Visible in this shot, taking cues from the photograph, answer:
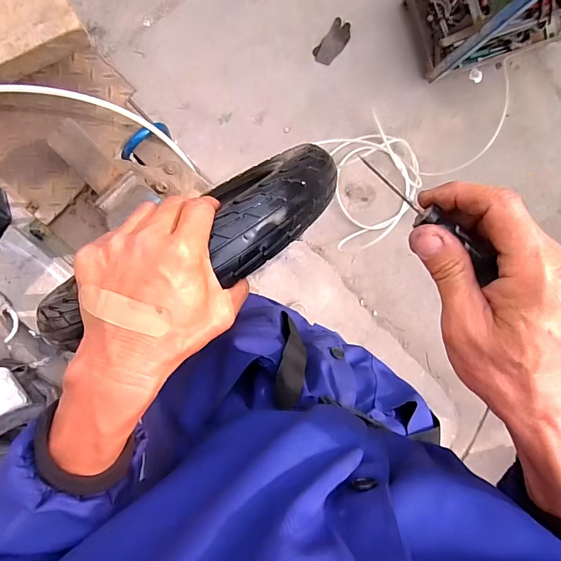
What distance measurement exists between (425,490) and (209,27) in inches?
59.27

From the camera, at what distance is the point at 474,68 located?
4.911 feet

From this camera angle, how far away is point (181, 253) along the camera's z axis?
260 millimetres

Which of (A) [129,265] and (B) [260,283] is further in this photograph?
(B) [260,283]

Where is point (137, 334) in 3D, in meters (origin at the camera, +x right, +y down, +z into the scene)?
(-0.093, 0.035, 0.259)

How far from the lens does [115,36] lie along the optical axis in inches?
52.61

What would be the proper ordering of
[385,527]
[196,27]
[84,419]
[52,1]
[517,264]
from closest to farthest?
[517,264]
[385,527]
[84,419]
[52,1]
[196,27]

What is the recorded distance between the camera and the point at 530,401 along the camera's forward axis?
21.8cm

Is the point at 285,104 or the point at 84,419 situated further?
the point at 285,104

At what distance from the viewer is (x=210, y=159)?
4.723 ft

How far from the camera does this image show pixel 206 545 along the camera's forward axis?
213mm

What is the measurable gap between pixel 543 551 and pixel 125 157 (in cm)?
82.6

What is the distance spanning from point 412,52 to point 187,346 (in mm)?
1571

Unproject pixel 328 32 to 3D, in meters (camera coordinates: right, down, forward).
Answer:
(0.174, -0.888, 1.427)

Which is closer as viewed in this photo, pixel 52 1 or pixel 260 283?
pixel 52 1

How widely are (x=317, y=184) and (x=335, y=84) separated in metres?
1.31

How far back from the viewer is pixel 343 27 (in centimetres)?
143.3

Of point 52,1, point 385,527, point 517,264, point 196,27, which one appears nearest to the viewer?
point 517,264

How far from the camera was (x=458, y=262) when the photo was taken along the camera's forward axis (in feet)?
0.75

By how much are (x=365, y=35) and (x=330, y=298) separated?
0.96m

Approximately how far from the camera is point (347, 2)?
1404 millimetres

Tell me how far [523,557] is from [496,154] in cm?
171.7

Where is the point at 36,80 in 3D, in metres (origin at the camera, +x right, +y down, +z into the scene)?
(-0.454, -0.372, 0.742)
